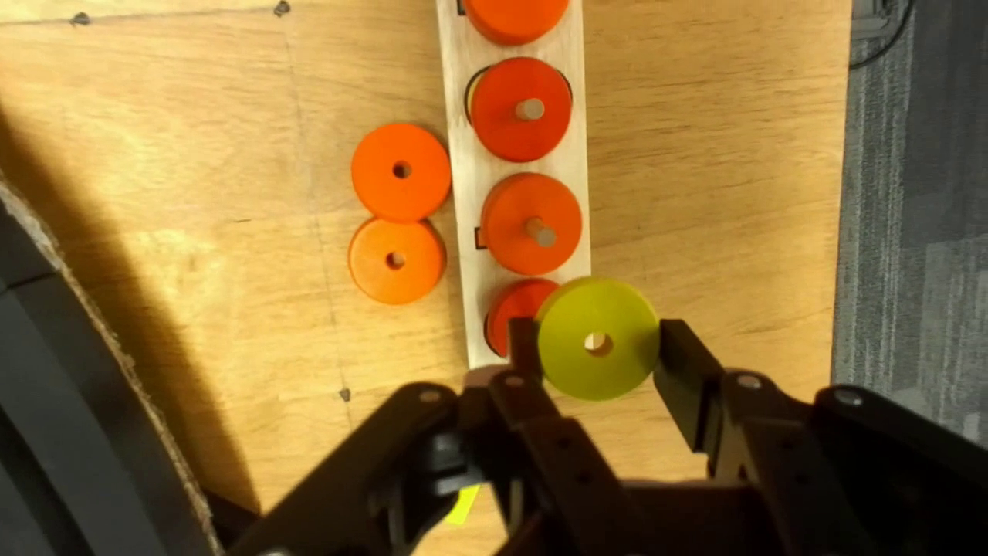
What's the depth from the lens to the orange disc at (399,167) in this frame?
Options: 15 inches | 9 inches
9 inches
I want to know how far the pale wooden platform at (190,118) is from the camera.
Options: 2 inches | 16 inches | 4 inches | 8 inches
8 inches
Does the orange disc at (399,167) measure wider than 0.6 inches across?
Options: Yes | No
Yes
